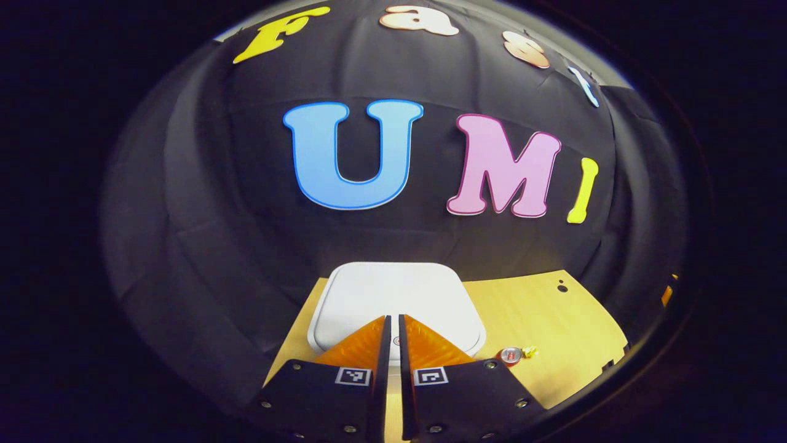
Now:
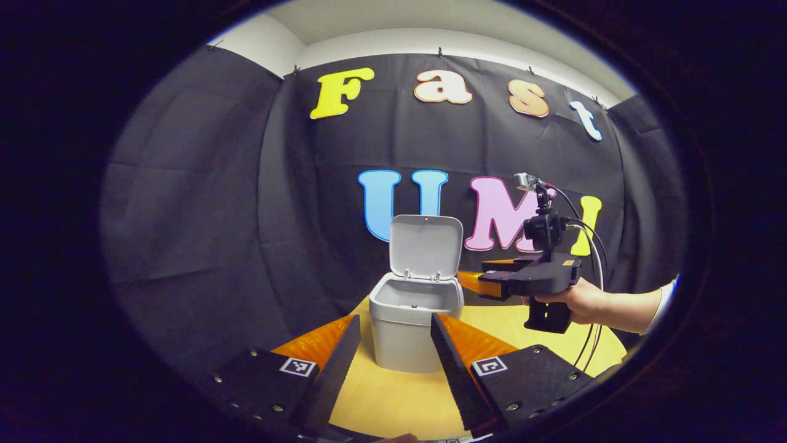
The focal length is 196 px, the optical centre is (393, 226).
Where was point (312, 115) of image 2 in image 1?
[236, 60]
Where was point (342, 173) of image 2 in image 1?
[264, 116]
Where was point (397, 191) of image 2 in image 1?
[343, 131]
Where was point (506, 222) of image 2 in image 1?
[503, 177]
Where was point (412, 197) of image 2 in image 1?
[368, 137]
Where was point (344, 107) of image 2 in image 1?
[279, 42]
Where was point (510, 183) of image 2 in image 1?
[509, 127]
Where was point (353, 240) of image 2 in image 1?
[285, 209]
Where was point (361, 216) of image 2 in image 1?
[290, 173]
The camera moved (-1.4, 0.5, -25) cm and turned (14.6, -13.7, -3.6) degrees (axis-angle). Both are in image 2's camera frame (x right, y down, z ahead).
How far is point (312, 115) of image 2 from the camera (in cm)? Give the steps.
In image 1: (236, 60)
Lens distortion: too large to triangulate
Depth by eye ≈ 72.0 cm
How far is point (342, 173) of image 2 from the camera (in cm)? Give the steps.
In image 1: (264, 116)
Lens distortion: too large to triangulate
Depth by eye ≈ 75.2 cm
